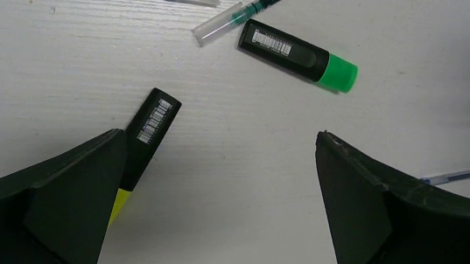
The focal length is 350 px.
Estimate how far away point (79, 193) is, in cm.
10.6
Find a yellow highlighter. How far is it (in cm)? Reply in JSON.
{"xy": [147, 128], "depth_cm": 24.0}
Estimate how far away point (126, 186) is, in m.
0.240
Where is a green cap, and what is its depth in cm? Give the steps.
Location: (340, 74)
Edges: (332, 89), (345, 60)
Apparent size = √((345 − 332)² + (89 − 60)²) = 32 px
Real size ≈ 2.6 cm
Distance = focal length × real size / apparent size = 350 × 2.6 / 32 = 28.4 cm
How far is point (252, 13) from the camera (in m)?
0.263
